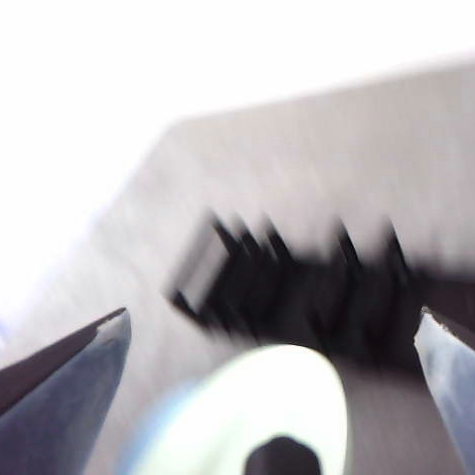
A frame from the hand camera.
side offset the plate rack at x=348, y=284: 7.7 centimeters right
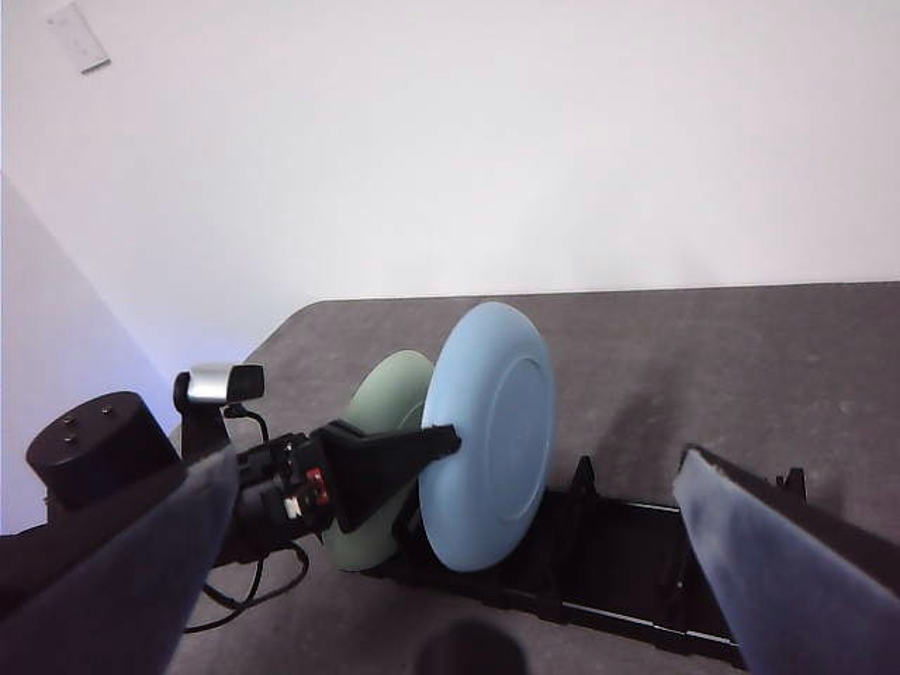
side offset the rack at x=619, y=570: 13.0 centimeters right
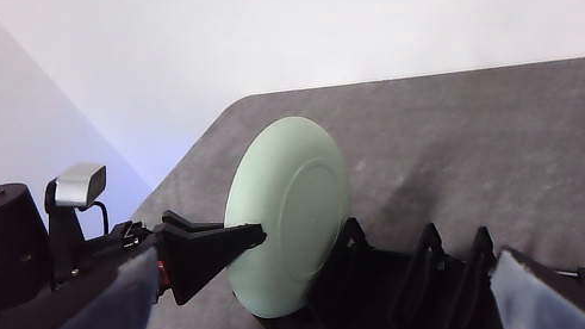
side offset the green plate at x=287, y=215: 3.4 centimeters left
